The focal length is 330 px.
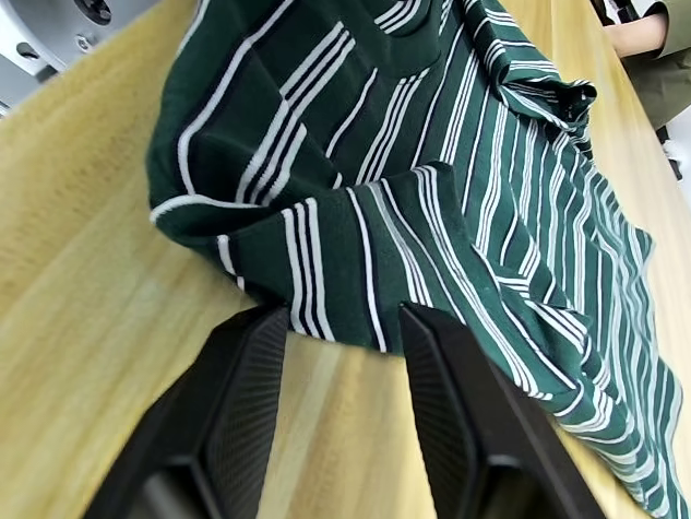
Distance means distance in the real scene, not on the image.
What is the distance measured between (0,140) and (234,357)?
7.8 centimetres

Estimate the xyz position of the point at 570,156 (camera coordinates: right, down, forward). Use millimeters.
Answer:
(192, -87, 288)

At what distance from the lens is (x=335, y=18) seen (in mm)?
138

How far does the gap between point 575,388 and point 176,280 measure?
0.184m

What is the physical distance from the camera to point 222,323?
0.081 metres

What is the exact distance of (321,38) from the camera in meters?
0.133

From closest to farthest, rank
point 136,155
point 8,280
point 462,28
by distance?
point 8,280, point 136,155, point 462,28

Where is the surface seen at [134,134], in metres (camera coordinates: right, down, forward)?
(-0.060, -0.035, 0.096)

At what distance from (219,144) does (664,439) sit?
1.141 feet

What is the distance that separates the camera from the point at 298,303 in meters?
0.104

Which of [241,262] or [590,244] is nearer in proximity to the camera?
[241,262]

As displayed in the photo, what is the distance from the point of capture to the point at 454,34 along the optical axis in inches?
9.02

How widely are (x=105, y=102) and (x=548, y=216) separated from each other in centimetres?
25.3

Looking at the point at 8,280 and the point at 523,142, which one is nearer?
the point at 8,280

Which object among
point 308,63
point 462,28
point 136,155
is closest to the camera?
point 136,155

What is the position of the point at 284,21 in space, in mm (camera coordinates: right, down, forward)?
(-21, -83, 121)

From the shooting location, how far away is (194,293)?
0.094 meters

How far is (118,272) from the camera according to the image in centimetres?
8.6

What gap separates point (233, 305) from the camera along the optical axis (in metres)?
0.097

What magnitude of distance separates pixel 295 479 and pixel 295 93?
0.129 metres

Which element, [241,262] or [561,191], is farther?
[561,191]

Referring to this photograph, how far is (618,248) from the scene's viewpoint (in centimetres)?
29.5

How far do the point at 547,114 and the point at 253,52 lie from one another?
9.72 inches
